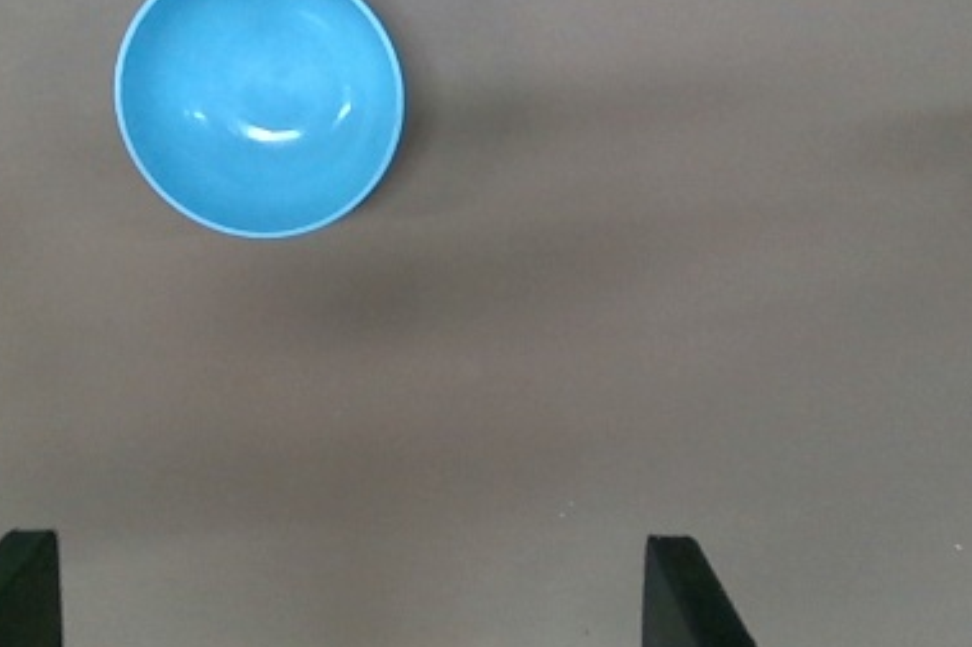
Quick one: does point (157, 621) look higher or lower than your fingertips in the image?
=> lower
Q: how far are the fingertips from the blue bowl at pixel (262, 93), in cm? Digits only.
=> 35.8
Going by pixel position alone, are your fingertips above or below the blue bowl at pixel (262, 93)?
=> below
